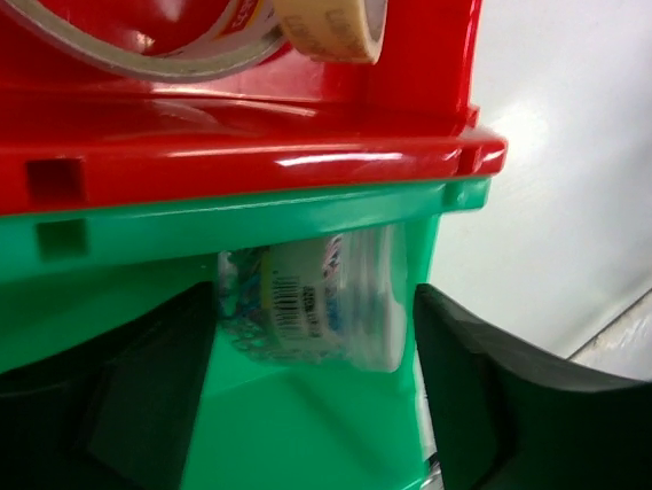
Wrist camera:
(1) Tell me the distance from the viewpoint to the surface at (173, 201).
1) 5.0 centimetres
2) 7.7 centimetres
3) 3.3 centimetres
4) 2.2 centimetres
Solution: 2
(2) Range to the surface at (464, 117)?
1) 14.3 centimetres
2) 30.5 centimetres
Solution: 1
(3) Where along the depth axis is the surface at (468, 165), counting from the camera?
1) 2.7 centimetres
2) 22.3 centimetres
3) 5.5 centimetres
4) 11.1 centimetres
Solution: 4
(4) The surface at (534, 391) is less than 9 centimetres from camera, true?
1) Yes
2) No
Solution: 1
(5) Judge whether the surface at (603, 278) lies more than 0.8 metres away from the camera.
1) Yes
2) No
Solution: 2
